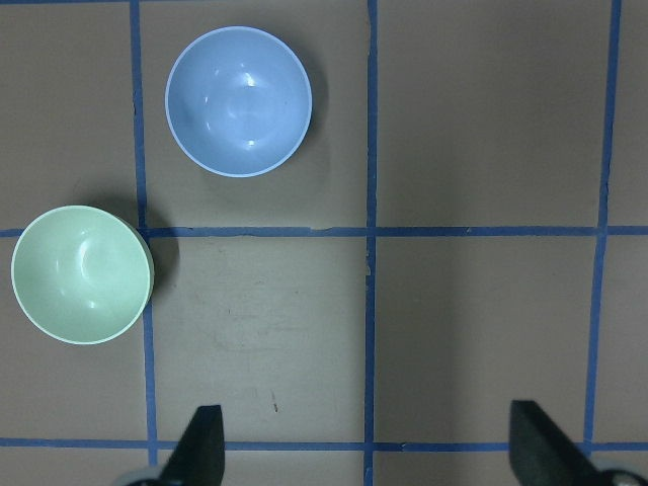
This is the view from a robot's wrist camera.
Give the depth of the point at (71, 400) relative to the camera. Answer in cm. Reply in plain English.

The camera sees the point at (71, 400) at a depth of 52.4 cm.

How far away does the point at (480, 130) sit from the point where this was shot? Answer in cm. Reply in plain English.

From where the picture was taken, the point at (480, 130) is about 48.1 cm away.

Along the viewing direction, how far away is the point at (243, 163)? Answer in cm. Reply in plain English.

From the lens, the point at (243, 163) is about 46.1 cm away.

